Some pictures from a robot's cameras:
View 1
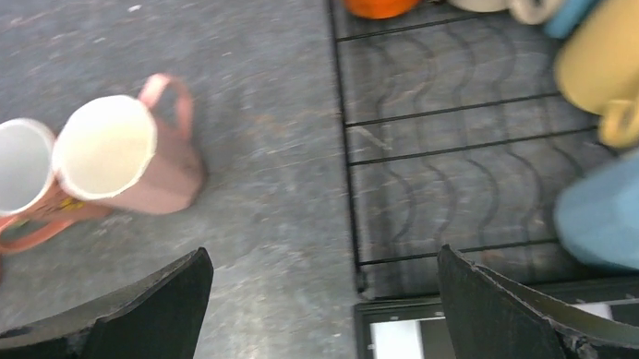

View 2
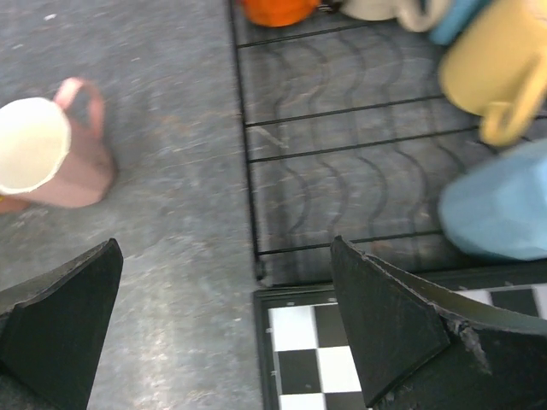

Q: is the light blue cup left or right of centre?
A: right
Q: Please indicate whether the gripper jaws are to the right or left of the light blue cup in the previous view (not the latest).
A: left
